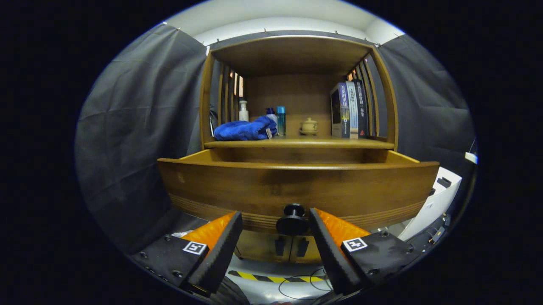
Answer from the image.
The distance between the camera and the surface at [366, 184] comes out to 15.8 centimetres.
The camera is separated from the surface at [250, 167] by 17.9 centimetres.
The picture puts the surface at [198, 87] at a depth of 100.0 centimetres.
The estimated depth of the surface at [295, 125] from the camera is 68.8 centimetres.
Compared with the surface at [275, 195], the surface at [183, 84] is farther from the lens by 61.1 centimetres.
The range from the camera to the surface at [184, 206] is 23.7 centimetres.
